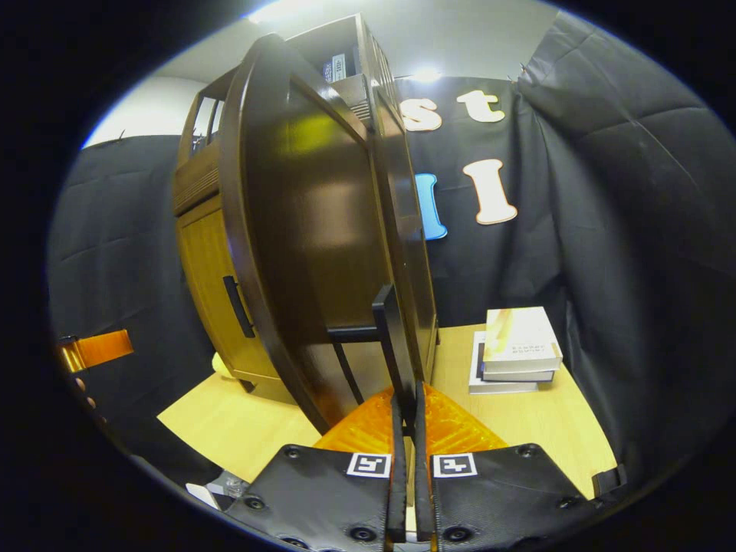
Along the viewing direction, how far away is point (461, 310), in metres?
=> 0.922 metres.
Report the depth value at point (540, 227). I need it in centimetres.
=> 73.7 centimetres.
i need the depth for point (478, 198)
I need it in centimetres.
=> 82.2 centimetres.
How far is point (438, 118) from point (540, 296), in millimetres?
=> 954 millimetres.
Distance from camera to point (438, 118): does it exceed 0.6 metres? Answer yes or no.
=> Yes.
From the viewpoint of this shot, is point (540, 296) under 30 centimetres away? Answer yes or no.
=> No.
